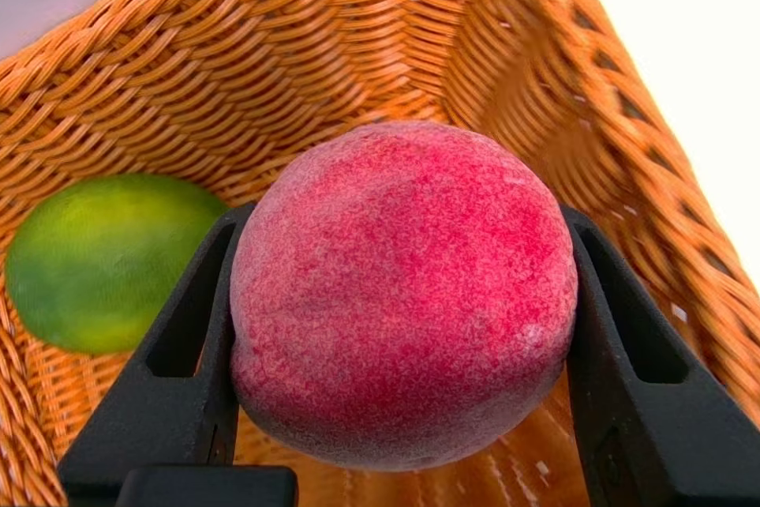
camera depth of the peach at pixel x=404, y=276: 0.081 metres
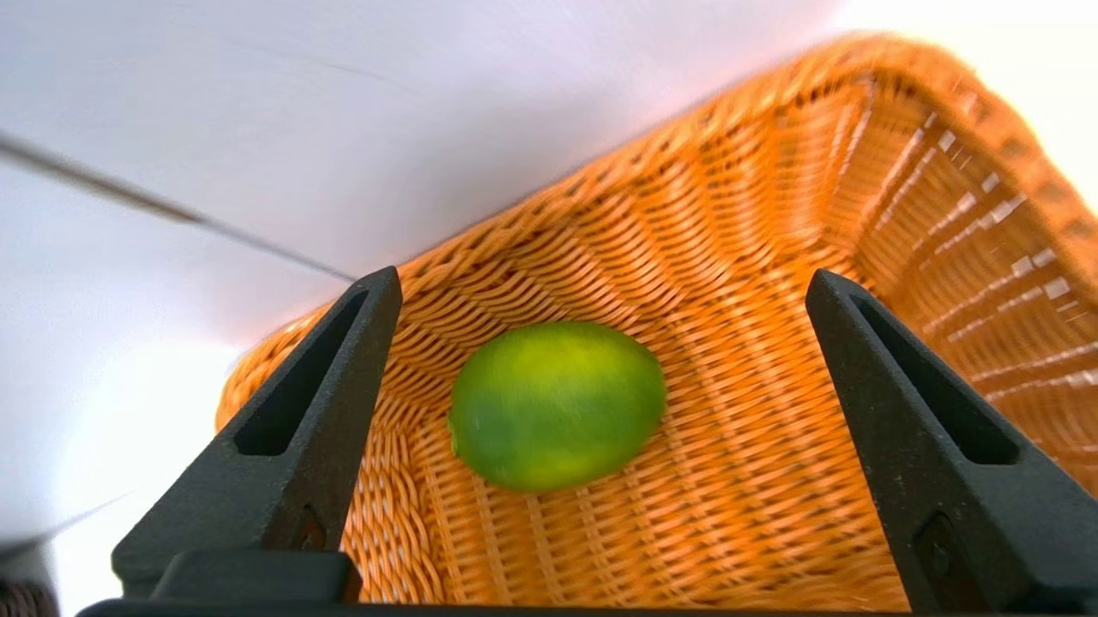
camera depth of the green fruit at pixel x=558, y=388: 0.200 metres
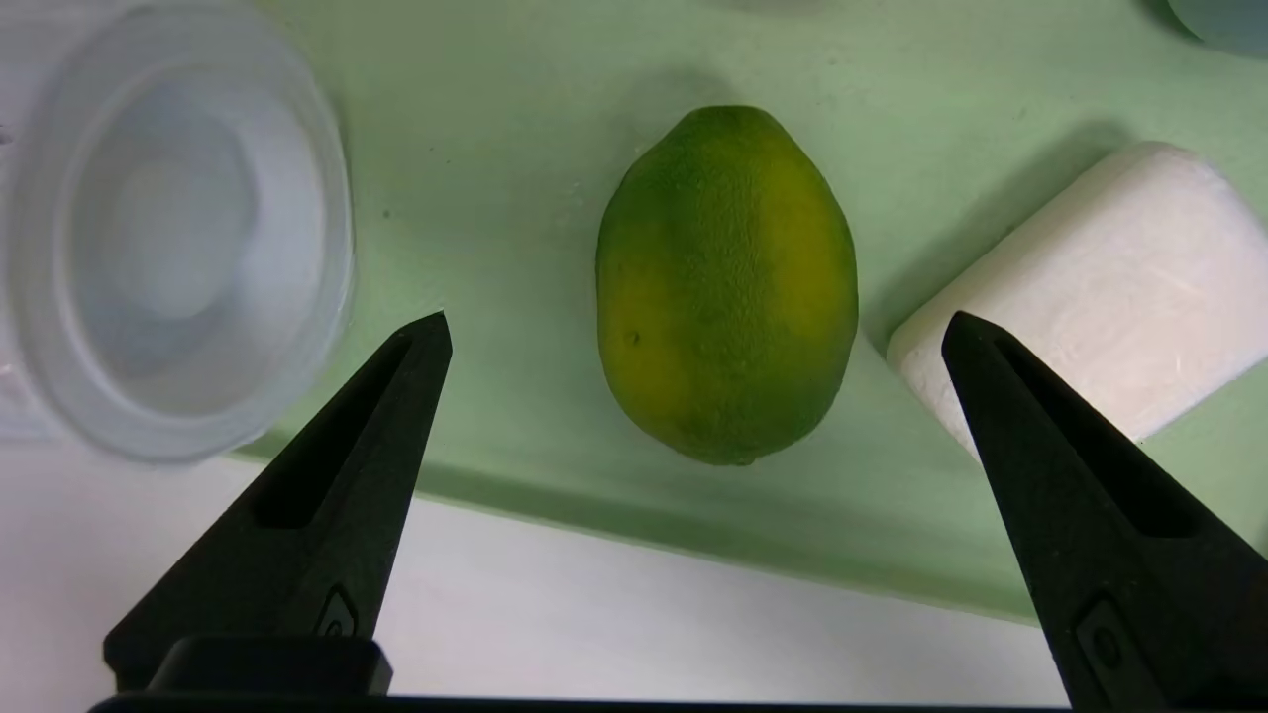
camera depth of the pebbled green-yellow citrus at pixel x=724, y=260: 0.128 metres
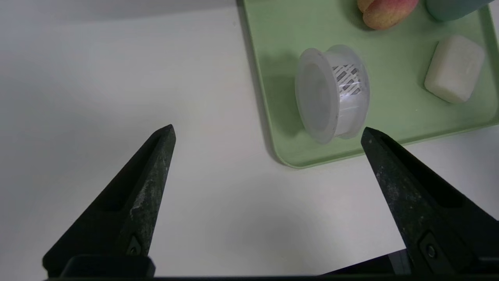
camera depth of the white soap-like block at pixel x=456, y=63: 0.349 metres
